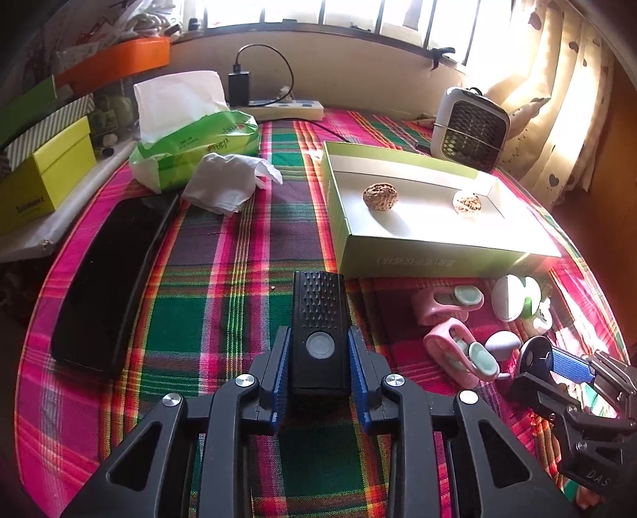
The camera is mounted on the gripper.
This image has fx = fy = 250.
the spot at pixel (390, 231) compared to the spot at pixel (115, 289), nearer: spot at pixel (115, 289)
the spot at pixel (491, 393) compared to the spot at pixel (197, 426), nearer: spot at pixel (197, 426)
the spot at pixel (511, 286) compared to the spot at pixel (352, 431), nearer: spot at pixel (352, 431)
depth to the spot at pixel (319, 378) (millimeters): 95
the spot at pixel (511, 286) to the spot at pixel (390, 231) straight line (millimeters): 106
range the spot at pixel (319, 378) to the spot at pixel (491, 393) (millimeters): 114
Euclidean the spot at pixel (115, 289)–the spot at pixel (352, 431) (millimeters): 162
